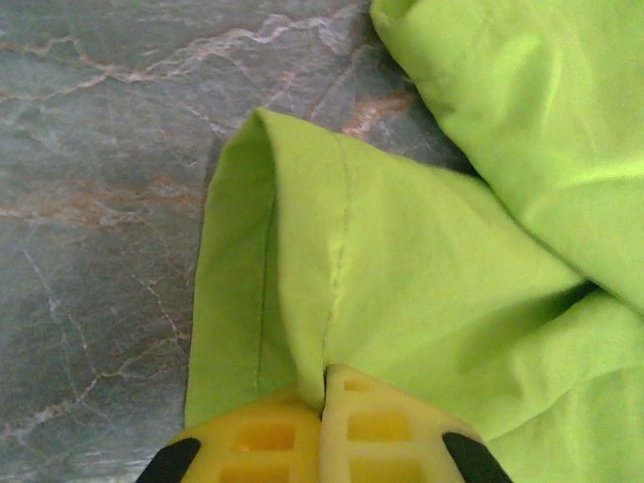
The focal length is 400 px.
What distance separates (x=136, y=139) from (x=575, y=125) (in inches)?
5.00

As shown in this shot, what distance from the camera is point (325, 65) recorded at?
112 millimetres

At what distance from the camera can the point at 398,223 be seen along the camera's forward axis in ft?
0.35

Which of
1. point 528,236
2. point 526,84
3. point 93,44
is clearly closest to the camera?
point 93,44

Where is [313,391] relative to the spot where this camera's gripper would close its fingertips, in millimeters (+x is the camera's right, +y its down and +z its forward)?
(-2, -5, -16)

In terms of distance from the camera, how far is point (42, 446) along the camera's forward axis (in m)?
0.09

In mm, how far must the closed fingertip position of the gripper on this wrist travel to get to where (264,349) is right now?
20

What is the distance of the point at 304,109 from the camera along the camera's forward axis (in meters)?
0.11

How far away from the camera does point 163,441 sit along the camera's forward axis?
4.16 inches

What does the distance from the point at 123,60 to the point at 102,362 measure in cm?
7.3

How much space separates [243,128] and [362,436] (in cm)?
7.4

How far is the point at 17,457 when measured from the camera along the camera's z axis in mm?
92

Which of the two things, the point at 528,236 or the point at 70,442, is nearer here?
the point at 70,442

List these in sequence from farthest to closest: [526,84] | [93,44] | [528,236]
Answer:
[528,236] > [526,84] > [93,44]

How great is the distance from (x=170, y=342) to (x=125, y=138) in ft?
0.17

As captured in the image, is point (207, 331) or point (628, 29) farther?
point (628, 29)

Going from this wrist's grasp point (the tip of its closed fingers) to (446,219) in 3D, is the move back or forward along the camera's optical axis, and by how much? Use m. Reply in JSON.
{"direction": "forward", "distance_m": 0.021}

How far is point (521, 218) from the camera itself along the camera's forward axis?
0.13m

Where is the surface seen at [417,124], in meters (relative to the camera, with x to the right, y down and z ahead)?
(0.032, -0.038, 0.127)

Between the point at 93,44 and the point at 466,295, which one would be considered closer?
the point at 93,44

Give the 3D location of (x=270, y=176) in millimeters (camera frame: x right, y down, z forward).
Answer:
(-12, -17, 102)

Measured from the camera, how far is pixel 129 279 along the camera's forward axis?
0.319 ft

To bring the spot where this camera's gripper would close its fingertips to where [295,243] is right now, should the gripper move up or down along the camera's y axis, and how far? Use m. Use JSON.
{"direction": "up", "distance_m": 0.035}

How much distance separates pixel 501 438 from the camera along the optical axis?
0.13 m

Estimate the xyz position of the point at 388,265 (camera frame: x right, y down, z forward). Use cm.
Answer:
(2.0, 0.6, 10.8)

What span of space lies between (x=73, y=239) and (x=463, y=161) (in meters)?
0.12

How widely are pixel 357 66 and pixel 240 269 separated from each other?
0.07 meters
